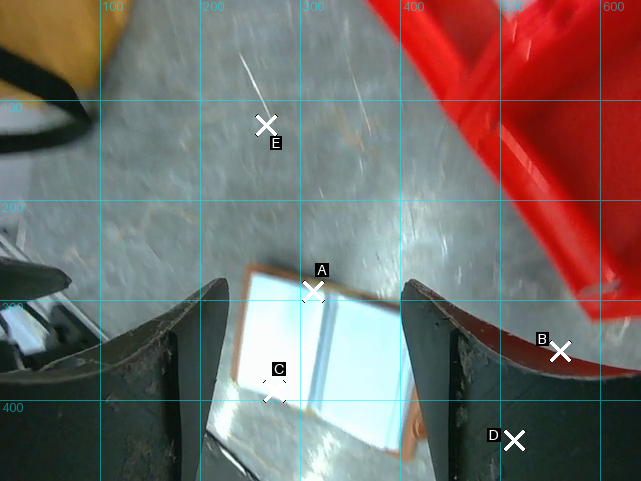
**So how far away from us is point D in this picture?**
6.6 cm.

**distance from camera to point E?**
32.2 cm.

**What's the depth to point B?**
21.9 cm.

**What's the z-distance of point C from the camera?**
31.5 cm.

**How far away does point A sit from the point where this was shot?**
29.3 cm.

